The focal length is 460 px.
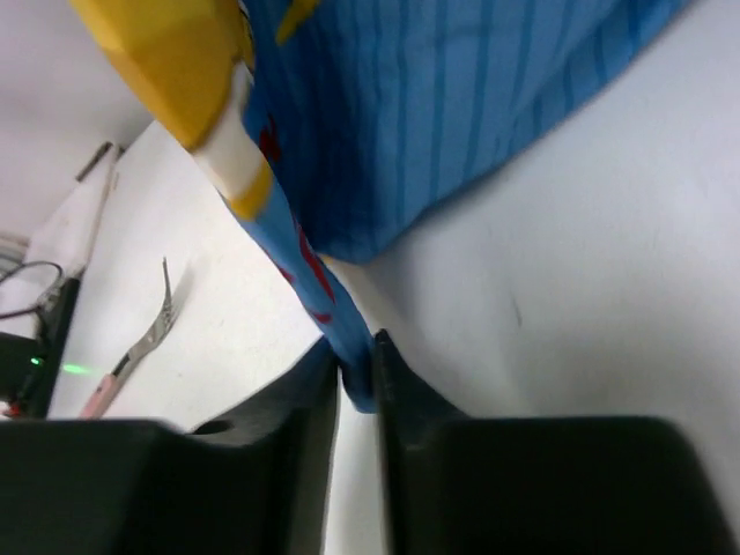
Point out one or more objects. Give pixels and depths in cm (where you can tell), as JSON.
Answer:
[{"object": "cloth", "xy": [463, 104]}, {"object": "pink-handled fork", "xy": [148, 338], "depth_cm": 31.7}]

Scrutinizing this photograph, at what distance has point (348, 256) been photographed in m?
0.188

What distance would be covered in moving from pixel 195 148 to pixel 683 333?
0.386 feet

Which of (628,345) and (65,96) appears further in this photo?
(65,96)

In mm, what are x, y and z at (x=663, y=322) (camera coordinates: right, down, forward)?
(74, 10, 115)

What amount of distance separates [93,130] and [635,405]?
671mm

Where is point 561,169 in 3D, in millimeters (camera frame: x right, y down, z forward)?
(62, -37, 150)

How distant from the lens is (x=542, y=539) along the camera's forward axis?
2.9 cm

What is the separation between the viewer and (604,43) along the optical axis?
0.476ft

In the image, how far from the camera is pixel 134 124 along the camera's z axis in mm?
579

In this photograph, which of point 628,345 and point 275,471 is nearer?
point 275,471

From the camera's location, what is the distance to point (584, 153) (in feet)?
0.481

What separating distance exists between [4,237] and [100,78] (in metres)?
0.368

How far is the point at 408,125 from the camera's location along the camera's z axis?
153 mm

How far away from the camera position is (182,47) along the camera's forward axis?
2.90 inches

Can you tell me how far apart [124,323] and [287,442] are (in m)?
0.353

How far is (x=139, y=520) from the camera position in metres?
0.031

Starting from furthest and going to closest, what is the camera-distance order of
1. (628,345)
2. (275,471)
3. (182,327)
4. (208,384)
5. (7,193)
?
(7,193)
(182,327)
(208,384)
(628,345)
(275,471)
